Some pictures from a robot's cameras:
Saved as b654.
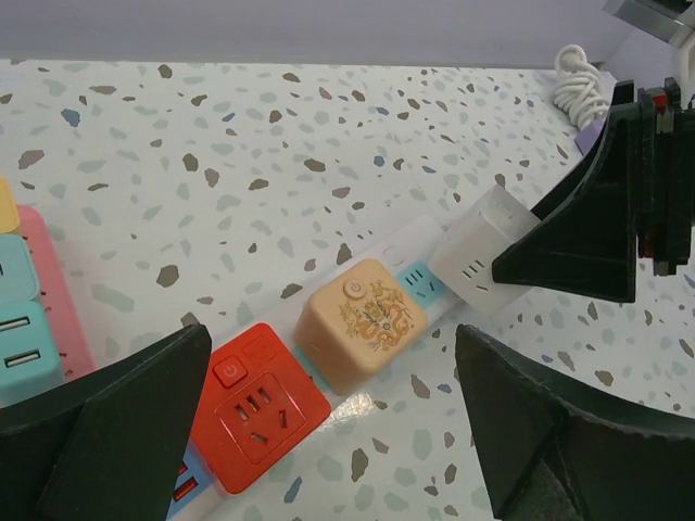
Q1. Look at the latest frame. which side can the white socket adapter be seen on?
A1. right

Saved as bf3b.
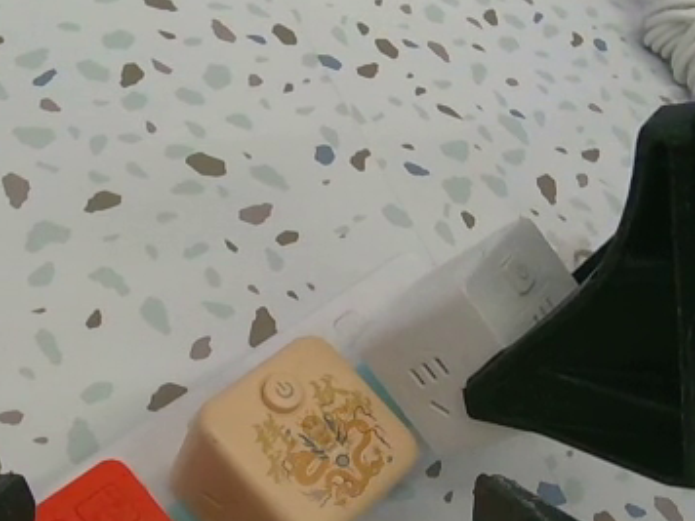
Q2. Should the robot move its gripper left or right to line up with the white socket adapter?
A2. right

